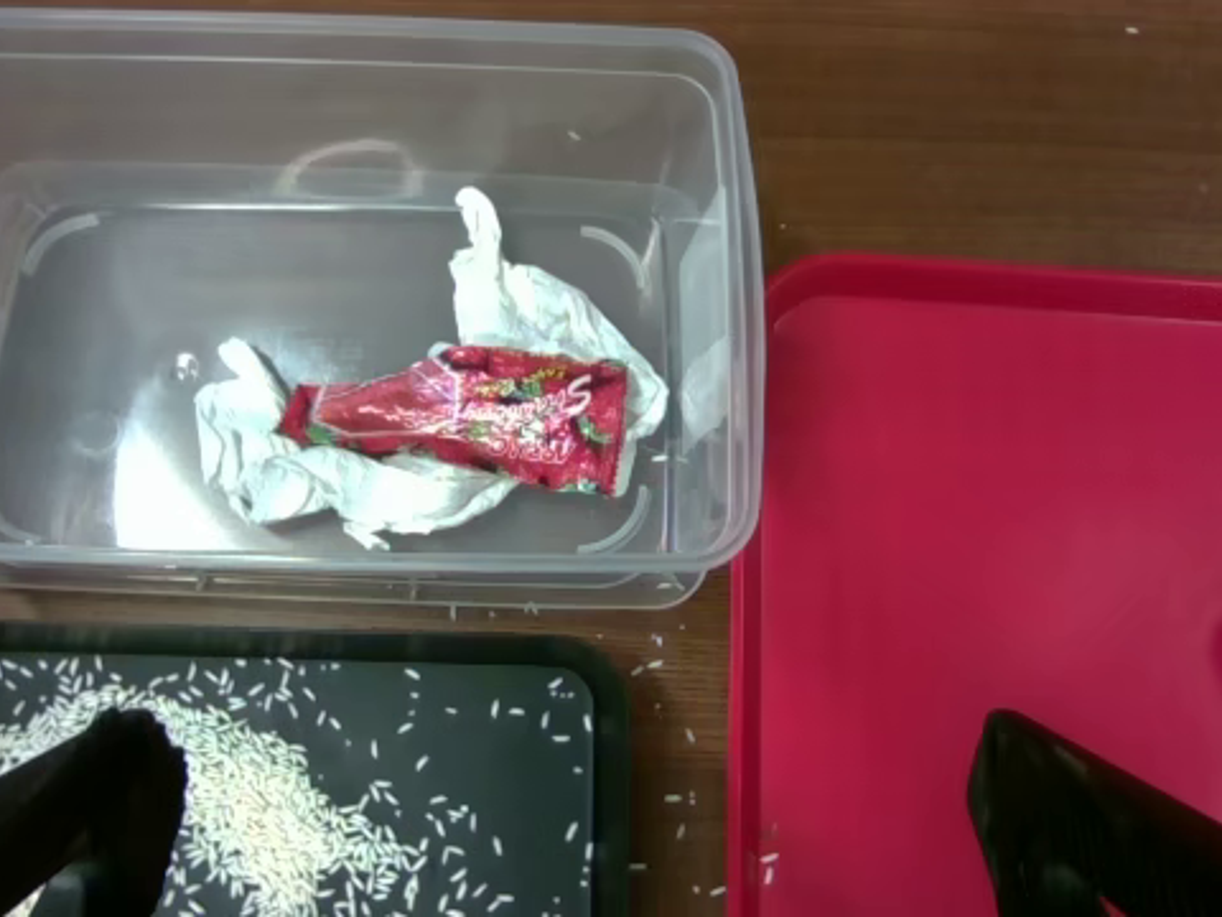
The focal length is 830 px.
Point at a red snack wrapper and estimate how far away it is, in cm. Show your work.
Pixel: (510, 411)
Opposite edges: (295, 390), (621, 430)
Span in pixels = √((621 − 295)² + (430 − 390)²) = 328 px
Physical span ≈ 13.8 cm
Distance = focal length × physical span / span in pixels = 830 × 13.8 / 328 = 34.9 cm
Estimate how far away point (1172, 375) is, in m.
0.360
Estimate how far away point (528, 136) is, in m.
0.336
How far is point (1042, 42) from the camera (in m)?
0.407
